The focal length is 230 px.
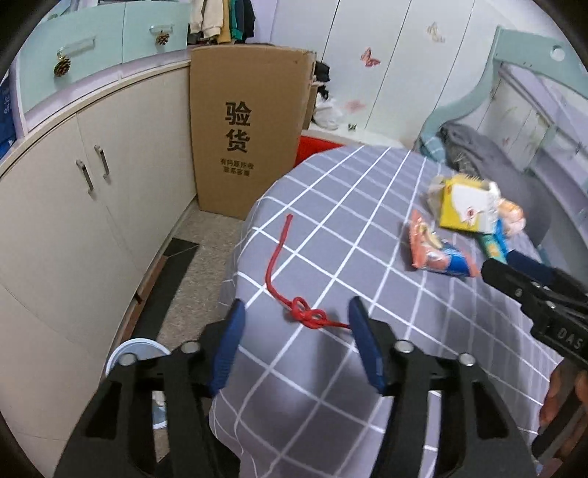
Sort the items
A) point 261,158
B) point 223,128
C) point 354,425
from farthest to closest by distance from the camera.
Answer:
point 261,158
point 223,128
point 354,425

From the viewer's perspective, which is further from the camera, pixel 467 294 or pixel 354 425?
pixel 467 294

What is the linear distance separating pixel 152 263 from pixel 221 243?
34.2 cm

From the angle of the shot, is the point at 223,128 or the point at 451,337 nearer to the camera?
the point at 451,337

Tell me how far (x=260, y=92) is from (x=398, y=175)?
25.33 inches

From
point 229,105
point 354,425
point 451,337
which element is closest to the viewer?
point 354,425

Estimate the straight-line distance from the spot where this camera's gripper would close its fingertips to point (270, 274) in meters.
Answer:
0.03

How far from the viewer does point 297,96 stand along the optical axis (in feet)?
2.19

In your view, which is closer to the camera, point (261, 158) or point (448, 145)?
point (261, 158)

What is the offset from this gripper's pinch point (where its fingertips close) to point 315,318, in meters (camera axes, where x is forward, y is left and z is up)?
(0.004, -0.012, -0.010)

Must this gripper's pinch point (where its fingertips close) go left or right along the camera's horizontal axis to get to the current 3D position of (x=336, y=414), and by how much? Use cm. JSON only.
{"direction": "right", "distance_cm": 2.3}

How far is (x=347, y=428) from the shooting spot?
0.306ft

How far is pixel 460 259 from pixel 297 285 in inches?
5.98

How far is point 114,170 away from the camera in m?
0.47

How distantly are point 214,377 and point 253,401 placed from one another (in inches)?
2.11

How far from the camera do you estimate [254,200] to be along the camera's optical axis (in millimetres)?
1046

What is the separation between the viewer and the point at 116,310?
597 millimetres

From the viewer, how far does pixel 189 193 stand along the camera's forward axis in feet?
3.35

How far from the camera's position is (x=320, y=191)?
222mm

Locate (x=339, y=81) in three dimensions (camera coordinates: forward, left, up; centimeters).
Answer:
(112.7, -27.8, 103.4)

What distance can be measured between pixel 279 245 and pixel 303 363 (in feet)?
0.28

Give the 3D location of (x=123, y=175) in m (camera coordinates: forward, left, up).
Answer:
(0.522, 0.529, 0.218)

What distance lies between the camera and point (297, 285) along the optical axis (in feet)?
0.49

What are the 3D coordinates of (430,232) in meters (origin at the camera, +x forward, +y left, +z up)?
(0.183, -0.124, 0.012)

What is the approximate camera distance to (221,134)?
0.80m

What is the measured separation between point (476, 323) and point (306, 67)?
2.646 feet

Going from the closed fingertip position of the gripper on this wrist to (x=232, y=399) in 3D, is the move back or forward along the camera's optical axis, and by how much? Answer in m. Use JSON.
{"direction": "back", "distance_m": 0.026}
